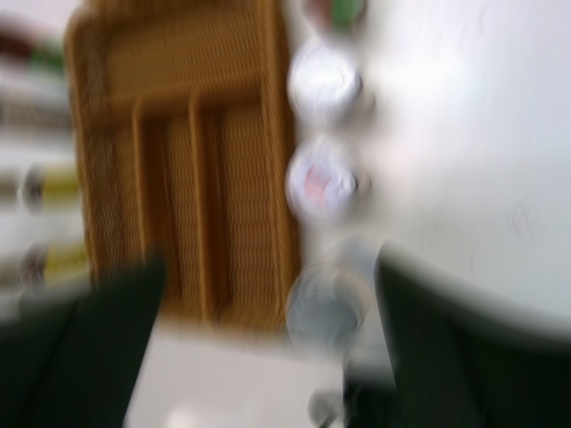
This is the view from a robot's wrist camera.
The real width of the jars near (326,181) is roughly 2.2 inches.
